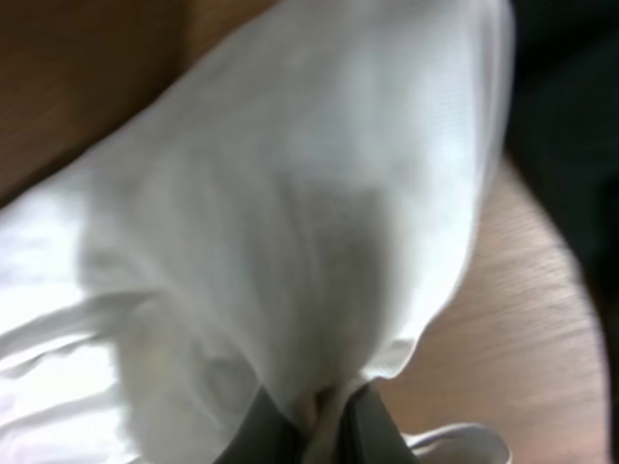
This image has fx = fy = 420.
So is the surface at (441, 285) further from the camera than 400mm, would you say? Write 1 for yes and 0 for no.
0
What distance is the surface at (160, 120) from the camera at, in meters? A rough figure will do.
~0.17m
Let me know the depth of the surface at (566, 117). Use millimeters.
~143mm
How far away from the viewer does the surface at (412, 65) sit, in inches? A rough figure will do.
~6in
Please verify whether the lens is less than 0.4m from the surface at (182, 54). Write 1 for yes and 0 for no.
1
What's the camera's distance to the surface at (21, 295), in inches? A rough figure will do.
~8in
